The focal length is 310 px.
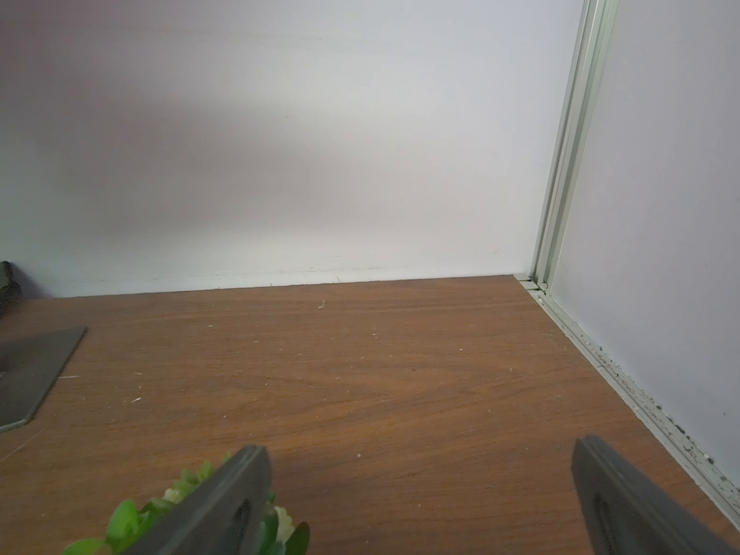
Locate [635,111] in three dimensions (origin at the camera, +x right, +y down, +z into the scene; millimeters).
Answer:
(311, -182, 333)

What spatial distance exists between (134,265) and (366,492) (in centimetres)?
46.2

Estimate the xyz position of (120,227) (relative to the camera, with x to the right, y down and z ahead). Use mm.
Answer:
(-335, -64, 472)

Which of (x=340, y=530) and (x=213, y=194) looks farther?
(x=213, y=194)

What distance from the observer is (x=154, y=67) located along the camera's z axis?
0.399 metres

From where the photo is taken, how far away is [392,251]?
1.635 ft

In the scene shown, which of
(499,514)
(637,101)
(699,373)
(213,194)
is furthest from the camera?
(213,194)

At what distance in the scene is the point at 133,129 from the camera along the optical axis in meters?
0.423

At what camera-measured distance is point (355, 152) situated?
0.441m

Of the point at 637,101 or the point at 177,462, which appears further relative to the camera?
the point at 637,101

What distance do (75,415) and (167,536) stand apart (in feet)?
1.135

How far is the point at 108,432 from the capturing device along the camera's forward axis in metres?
0.298

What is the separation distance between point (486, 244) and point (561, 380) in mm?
252

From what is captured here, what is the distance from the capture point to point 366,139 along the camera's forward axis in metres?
0.435

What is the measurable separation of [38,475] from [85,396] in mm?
79

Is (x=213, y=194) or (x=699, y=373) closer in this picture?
(x=699, y=373)

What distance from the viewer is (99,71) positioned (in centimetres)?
39.9

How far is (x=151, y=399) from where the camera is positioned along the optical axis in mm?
327

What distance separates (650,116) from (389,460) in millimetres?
428

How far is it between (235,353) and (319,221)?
0.666 feet

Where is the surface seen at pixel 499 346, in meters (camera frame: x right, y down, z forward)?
(0.154, 0.075, 0.351)

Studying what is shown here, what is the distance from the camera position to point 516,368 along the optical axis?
31.8 cm

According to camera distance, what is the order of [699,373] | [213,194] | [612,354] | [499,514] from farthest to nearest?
[213,194] > [612,354] > [699,373] > [499,514]
